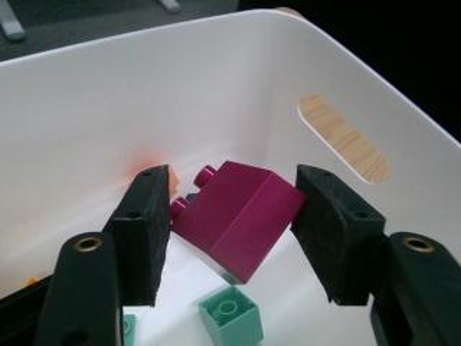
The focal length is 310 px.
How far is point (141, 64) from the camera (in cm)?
18.3
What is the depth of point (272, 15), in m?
0.207
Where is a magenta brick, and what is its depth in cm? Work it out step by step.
Position in the image: (235, 216)
Opposite edges: (203, 251), (265, 169)
Span in pixels = √((265 - 203)² + (251 - 169)²) = 103 px
Actual span ≈ 3.0 cm
Depth = focal length × actual span / span in pixels = 310 × 3.0 / 103 = 9.0 cm
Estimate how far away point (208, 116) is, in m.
0.260
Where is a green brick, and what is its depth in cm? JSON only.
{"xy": [231, 315], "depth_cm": 20.9}
